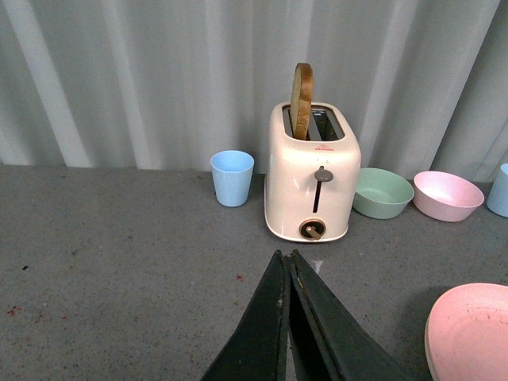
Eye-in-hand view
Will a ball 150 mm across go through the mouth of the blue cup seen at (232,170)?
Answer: Nope
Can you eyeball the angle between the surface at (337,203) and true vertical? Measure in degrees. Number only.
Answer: 1
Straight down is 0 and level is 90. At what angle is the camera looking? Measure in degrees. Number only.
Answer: 57
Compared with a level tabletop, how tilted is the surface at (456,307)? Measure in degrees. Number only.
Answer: 49
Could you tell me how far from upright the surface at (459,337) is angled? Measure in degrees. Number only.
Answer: 80
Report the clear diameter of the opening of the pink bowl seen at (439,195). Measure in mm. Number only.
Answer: 112
